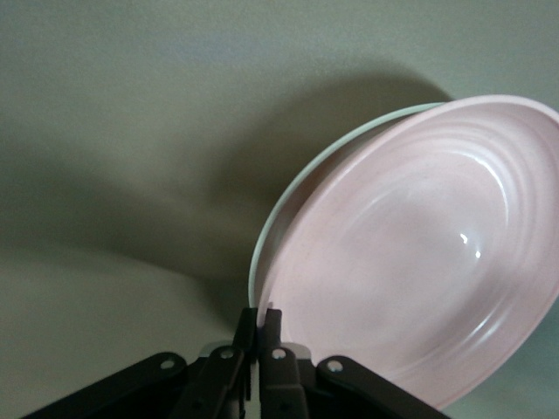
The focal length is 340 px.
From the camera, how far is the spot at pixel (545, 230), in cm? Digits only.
19.5
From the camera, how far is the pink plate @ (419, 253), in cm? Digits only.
19.2
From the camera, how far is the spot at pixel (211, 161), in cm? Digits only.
16.9
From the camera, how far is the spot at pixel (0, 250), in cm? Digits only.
16.5
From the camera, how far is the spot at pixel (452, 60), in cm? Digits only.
17.3
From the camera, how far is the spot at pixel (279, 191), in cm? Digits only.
18.3
